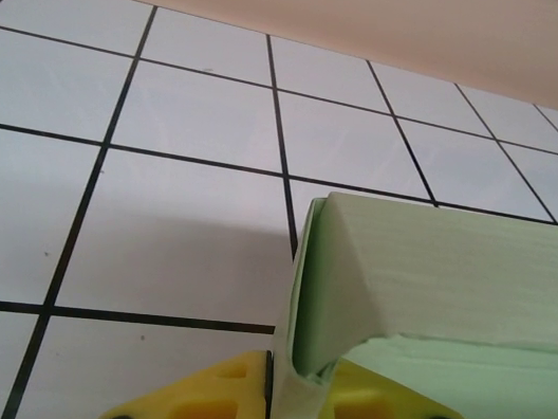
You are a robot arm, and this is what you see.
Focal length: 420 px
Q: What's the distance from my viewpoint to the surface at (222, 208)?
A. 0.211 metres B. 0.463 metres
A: A
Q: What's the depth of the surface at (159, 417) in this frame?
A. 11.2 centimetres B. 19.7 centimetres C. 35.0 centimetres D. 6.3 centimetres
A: D
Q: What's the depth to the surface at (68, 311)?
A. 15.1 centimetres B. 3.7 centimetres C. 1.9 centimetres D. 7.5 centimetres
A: A
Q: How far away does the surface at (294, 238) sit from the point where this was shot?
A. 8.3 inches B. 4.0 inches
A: A
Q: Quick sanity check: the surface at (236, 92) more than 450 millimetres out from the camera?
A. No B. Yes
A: A
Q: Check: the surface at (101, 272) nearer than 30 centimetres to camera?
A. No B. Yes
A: B
